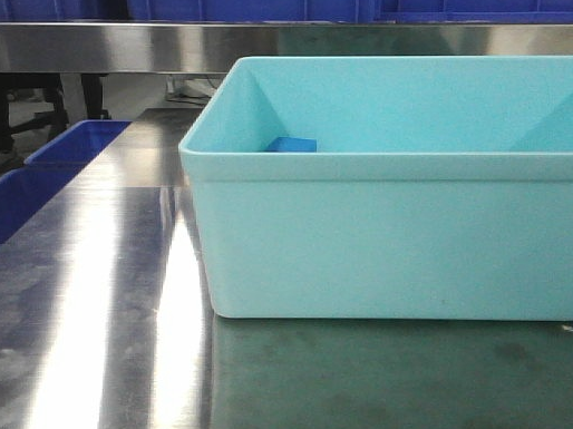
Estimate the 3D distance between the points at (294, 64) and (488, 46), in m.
0.292
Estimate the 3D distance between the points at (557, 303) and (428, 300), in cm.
6.9
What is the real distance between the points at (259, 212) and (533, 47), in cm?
50.8
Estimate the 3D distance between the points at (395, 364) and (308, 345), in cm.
5.0
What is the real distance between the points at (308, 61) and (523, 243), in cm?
26.4
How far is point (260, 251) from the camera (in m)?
0.280
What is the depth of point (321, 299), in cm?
29.3
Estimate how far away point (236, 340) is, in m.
0.303
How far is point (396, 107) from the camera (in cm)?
48.2
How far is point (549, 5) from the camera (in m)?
0.812
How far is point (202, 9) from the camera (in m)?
0.717
